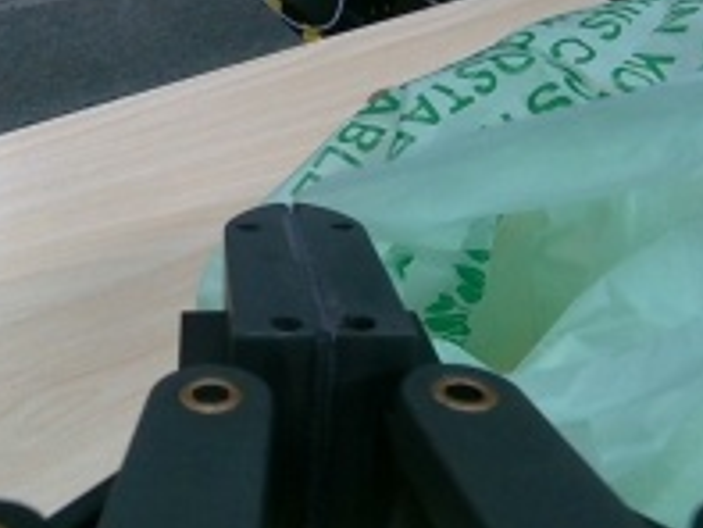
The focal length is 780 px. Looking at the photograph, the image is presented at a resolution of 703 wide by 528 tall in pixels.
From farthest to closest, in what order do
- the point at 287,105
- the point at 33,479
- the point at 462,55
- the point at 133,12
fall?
the point at 133,12 → the point at 462,55 → the point at 287,105 → the point at 33,479

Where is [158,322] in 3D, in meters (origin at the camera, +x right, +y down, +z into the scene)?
(-0.088, 0.027, 0.345)

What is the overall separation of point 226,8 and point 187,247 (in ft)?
4.596

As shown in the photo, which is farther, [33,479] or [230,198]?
[230,198]

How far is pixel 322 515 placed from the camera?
85 millimetres

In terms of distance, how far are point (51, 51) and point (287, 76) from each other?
1140 mm

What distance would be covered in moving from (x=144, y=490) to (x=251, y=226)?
0.069 m

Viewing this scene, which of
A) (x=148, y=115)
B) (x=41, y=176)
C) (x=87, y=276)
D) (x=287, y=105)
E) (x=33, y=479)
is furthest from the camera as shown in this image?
(x=287, y=105)

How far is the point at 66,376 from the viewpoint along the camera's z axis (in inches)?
12.48

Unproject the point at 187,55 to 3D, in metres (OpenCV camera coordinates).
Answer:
(-0.332, -0.422, 1.514)

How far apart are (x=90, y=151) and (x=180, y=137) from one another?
51 mm

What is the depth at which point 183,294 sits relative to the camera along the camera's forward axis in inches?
14.09

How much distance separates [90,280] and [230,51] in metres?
1.288

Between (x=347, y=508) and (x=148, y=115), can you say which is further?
(x=148, y=115)

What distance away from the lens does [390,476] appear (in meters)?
0.084

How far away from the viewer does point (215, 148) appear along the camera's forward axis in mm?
428

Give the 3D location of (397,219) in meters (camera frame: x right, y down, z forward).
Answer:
(0.009, -0.010, 0.170)

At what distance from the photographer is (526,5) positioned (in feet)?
1.979

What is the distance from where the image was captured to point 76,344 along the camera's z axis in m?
0.328

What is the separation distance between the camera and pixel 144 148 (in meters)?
0.415

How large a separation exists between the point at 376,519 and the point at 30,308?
28.8 centimetres

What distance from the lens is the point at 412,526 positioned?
0.076 meters

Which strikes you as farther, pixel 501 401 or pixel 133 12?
pixel 133 12
